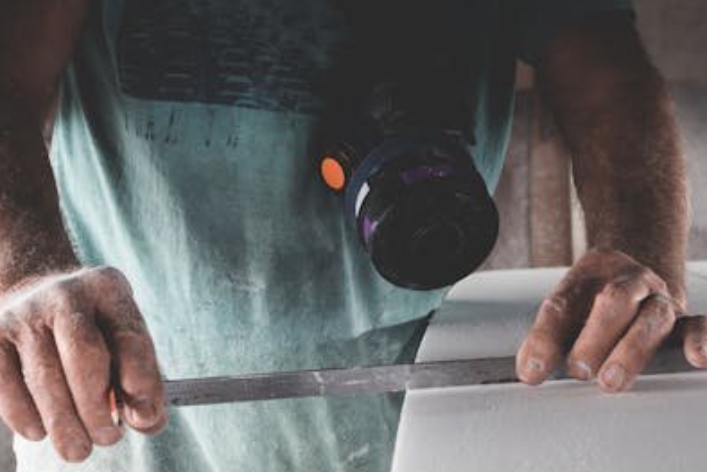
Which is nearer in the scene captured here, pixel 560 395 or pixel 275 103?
pixel 560 395

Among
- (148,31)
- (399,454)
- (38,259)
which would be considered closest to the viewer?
(399,454)

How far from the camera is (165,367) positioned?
1.08 meters

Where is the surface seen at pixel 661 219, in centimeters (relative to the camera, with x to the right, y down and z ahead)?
(38, -2, 99)

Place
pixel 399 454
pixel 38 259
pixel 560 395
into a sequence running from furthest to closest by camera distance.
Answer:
pixel 38 259, pixel 560 395, pixel 399 454

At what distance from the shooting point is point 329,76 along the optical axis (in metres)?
1.04

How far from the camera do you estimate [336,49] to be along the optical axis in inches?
40.7

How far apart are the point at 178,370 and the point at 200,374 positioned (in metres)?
0.03

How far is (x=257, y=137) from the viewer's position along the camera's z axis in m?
1.01

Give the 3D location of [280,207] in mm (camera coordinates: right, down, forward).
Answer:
(-89, -35, 1023)

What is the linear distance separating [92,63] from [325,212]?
0.35 m

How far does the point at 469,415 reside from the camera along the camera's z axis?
0.63 m

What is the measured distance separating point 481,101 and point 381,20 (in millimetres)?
212

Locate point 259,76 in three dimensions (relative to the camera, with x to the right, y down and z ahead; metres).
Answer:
(-0.11, -0.19, 1.01)

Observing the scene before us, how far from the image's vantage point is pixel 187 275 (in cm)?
103

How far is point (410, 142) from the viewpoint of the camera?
73 centimetres

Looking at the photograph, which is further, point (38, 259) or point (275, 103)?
point (275, 103)

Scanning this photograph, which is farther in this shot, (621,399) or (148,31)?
(148,31)

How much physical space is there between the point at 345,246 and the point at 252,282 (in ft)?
0.41

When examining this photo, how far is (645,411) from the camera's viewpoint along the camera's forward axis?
0.62m

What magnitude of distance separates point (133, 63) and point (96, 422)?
1.61 ft

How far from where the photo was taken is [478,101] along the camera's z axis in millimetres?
1128

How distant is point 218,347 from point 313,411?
0.48ft
